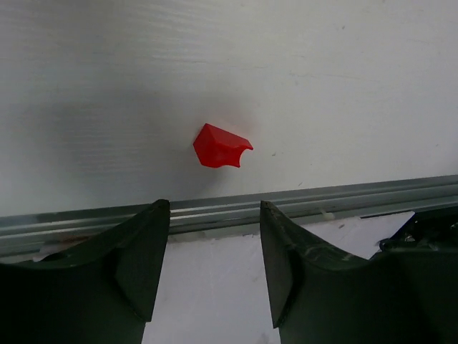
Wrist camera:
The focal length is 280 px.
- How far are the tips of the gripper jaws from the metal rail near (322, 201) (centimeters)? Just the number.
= 14.0
